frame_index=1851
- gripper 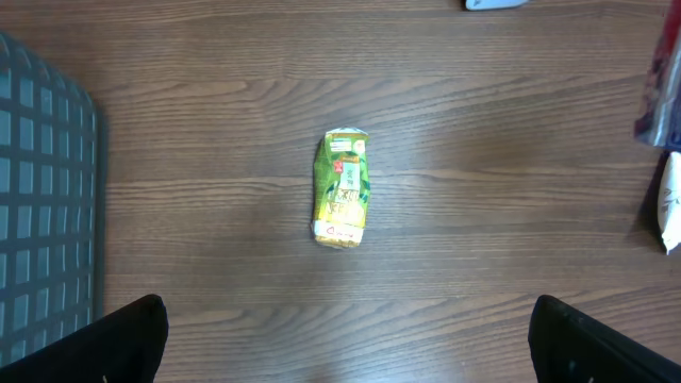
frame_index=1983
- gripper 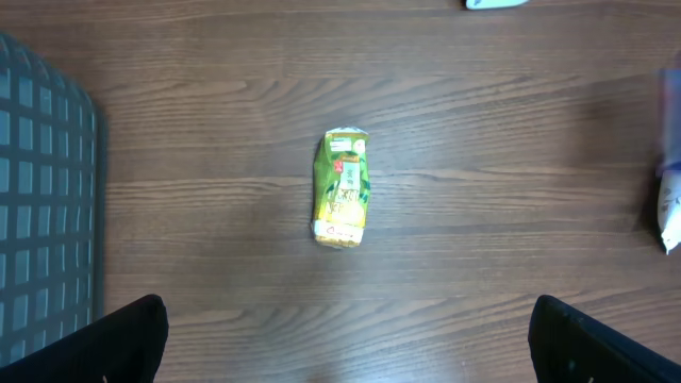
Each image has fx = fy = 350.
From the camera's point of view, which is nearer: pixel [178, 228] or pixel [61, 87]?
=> pixel [61, 87]
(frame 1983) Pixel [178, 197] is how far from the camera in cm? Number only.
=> 42.6
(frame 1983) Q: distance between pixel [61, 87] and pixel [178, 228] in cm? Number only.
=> 18.8
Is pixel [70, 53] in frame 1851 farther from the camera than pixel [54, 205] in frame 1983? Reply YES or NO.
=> YES
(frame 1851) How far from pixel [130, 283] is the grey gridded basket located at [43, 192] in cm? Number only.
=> 15.5
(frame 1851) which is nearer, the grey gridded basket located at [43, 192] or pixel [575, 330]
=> pixel [575, 330]
